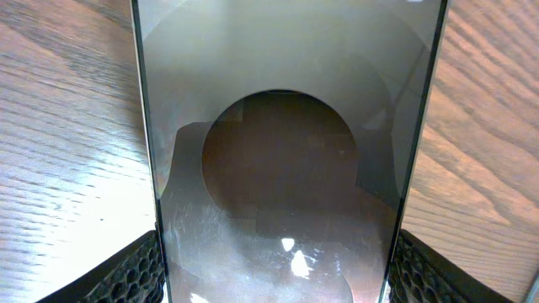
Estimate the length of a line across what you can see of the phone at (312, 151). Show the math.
Physical size ≈ 7.6 cm
Opposite edges: (148, 151), (416, 151)
Apparent size = 416 - 148 = 268 px
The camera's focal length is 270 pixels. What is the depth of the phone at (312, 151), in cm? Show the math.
Distance = focal length × physical size / apparent size = 270 × 7.6 / 268 = 7.7 cm
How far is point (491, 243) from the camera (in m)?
0.208
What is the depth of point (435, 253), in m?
0.074
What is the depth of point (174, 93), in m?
0.072
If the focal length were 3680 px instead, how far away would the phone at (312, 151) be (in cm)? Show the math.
Distance = focal length × physical size / apparent size = 3680 × 7.6 / 268 = 104.4 cm
